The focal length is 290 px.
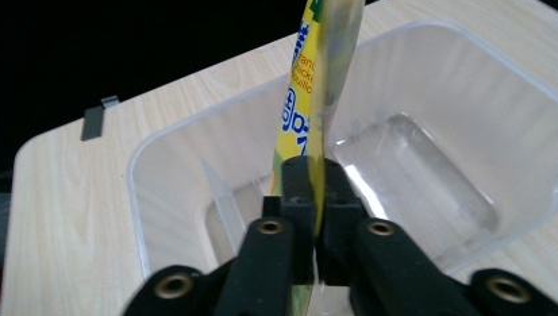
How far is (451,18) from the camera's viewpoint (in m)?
0.339

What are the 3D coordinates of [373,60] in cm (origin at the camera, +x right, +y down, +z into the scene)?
(7.1, -7.3, 21.9)

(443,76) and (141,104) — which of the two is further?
(141,104)

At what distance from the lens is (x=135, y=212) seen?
0.523 feet

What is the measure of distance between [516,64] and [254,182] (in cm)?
28.7

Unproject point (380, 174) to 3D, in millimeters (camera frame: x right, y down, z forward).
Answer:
(86, 14, 250)

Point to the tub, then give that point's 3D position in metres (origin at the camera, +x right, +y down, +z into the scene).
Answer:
(426, 111), at (0.128, -0.041, 0.255)

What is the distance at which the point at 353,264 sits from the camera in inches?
2.76

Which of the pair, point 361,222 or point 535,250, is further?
point 535,250

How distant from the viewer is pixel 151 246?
6.15 inches

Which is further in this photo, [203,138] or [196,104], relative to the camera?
[196,104]

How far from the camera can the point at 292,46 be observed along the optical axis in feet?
1.136

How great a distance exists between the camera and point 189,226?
23.7 cm

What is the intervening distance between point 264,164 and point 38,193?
228mm

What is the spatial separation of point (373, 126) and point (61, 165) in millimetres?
316

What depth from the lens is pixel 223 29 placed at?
0.790 metres

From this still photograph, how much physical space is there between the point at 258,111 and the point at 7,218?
123.6 cm

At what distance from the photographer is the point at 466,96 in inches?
8.34
